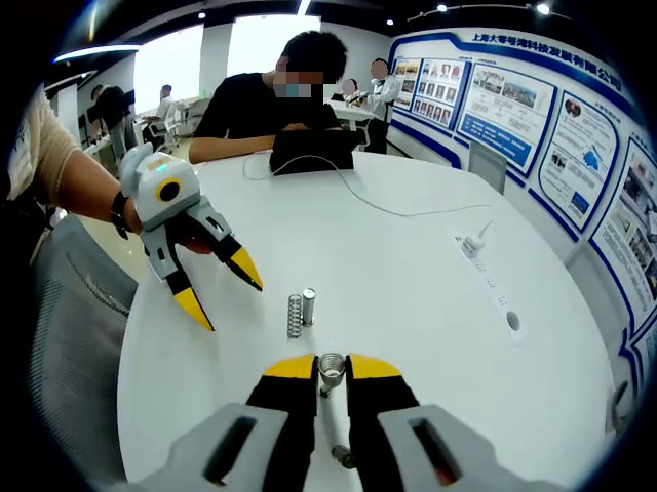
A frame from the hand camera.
Q1. Could you tell me how far apart point column 316, row 178 and the person located at column 283, row 98 really are? Tell me briefly. Don't guess: give "not visible" if it isn't shown.
A1. About 334 millimeters.

Q2. Tell me the distance from the camera to point column 395, row 319. Tell me briefly.
A2. 260 millimeters from the camera.

Q3. Which of point column 445, row 135 and point column 348, row 172 is at the front, depth-wise? Answer in a sentence.
A3. It looks like point column 348, row 172 is nearer.

